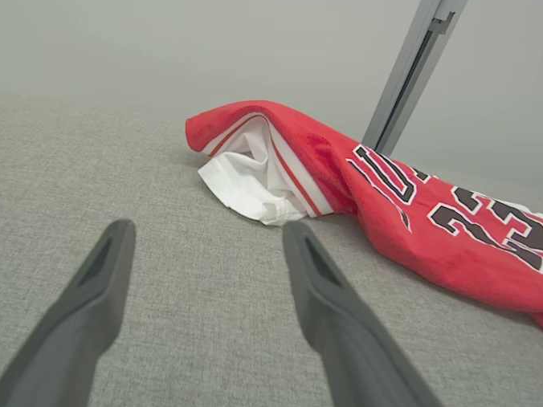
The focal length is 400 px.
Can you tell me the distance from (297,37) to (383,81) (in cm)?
17.1

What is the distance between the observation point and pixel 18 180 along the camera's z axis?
26.4cm

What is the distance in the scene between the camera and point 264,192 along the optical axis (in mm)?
298

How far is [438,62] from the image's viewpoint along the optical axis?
70.1 cm

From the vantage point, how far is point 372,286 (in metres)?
0.258

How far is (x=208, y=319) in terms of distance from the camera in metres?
0.206

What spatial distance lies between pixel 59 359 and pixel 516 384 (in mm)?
244

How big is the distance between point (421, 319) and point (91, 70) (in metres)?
0.683

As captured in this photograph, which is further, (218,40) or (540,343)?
(218,40)

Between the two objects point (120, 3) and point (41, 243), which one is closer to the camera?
point (41, 243)

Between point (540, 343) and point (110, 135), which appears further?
point (110, 135)

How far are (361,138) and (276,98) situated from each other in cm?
18.0

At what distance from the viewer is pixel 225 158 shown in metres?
0.302

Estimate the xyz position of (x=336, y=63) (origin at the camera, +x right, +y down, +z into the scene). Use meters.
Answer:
(0.109, -0.241, 0.695)

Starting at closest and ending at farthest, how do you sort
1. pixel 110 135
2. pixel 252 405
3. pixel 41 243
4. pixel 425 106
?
1. pixel 252 405
2. pixel 41 243
3. pixel 110 135
4. pixel 425 106

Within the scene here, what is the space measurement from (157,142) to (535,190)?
0.429 metres

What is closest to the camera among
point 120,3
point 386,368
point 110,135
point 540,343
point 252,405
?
point 386,368

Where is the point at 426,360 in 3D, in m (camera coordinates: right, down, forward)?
(0.083, 0.085, 0.222)

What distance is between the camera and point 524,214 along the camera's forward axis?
35.0 centimetres

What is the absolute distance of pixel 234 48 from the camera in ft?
2.213

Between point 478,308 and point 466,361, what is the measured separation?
48 millimetres

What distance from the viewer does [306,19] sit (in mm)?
654

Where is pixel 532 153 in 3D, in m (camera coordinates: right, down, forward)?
(0.489, -0.094, 0.797)
